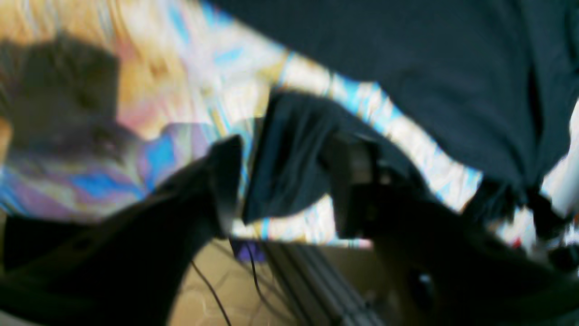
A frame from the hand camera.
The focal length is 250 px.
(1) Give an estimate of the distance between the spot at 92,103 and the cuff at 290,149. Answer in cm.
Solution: Close to 10.5 cm.
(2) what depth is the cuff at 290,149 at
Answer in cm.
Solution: Somewhere near 16.5 cm.
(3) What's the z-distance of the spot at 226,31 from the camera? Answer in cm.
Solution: About 12.2 cm.
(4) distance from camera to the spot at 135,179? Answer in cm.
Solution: It's 12.7 cm away.
